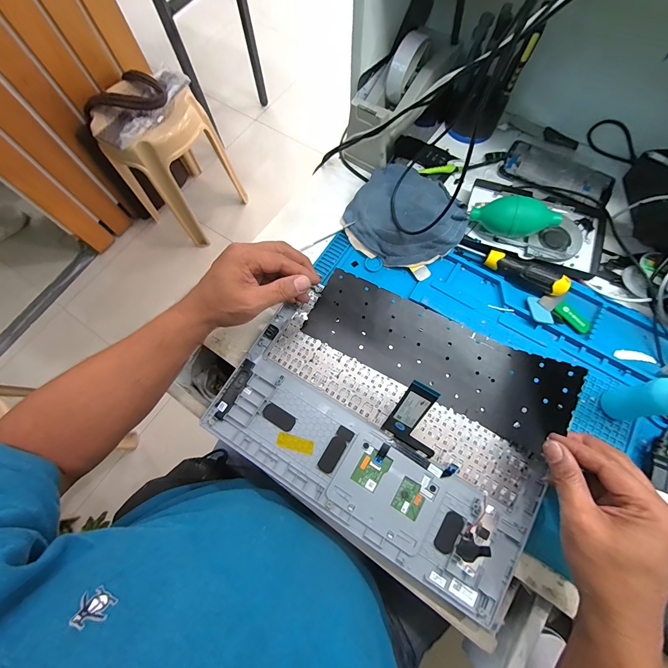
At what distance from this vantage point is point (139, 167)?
1019mm

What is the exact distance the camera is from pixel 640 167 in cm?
46.3

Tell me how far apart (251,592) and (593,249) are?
0.554m

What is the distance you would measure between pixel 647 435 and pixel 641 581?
198 millimetres

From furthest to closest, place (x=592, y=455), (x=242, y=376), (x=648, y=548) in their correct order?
1. (x=242, y=376)
2. (x=592, y=455)
3. (x=648, y=548)

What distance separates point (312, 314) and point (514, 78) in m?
0.428

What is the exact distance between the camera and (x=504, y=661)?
330 millimetres

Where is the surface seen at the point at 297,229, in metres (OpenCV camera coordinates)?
(-0.053, -0.154, 0.471)

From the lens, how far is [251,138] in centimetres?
157.2

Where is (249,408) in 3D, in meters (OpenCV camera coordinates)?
(-0.102, 0.090, 0.383)

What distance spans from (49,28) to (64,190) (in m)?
0.540

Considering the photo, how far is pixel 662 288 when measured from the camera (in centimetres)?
37.6

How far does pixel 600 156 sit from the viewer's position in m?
0.498

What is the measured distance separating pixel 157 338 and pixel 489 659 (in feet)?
1.630

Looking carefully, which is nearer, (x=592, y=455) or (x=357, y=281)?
(x=592, y=455)

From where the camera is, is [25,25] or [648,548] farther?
[25,25]

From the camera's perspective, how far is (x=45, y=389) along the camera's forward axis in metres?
0.332

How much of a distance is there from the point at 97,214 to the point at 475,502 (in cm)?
166.5

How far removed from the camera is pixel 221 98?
1554 mm

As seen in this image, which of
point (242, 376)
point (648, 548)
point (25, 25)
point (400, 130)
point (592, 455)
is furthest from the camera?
point (25, 25)

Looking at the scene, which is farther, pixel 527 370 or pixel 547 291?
pixel 547 291

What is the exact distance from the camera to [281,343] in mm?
406

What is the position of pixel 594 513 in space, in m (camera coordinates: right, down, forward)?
(0.213, 0.146, 0.260)
